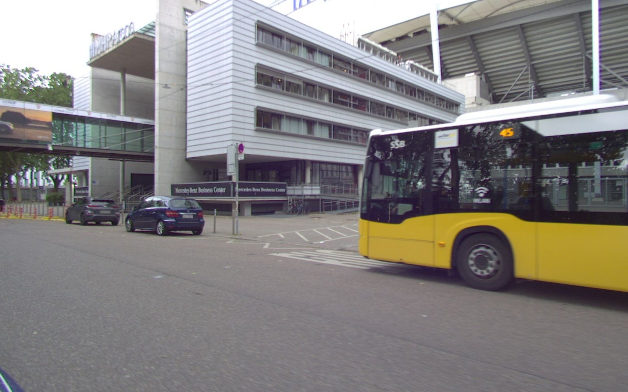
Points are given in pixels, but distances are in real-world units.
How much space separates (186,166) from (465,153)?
28.8 m

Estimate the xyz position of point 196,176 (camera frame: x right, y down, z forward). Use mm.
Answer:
(-9743, -1586, 33858)

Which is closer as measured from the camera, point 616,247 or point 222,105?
point 616,247

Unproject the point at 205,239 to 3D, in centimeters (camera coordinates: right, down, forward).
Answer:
(-407, 158, 1529)

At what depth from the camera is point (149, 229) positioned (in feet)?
54.6

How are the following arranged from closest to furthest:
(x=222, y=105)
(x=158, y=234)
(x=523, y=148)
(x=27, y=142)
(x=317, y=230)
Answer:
(x=523, y=148)
(x=158, y=234)
(x=317, y=230)
(x=222, y=105)
(x=27, y=142)

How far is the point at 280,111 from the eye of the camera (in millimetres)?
29283

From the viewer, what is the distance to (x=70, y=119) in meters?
35.2

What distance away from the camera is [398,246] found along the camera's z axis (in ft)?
25.4

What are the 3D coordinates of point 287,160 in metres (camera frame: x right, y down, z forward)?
(-2.12, -2.77, 32.52)

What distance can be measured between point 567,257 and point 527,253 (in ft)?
1.74

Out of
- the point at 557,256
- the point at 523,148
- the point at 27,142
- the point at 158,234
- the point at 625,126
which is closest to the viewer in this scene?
the point at 625,126

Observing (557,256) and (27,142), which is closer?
(557,256)

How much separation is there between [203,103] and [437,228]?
25.0m

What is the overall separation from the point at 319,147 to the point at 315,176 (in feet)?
10.4

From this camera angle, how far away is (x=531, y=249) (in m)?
6.10

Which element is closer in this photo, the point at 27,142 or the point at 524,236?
the point at 524,236

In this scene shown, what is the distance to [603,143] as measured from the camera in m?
6.82

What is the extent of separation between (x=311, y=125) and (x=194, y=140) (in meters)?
9.19

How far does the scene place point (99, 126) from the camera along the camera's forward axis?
37.2 m

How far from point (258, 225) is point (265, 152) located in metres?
8.29

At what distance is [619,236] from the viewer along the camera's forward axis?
534cm

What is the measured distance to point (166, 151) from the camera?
31.9 meters
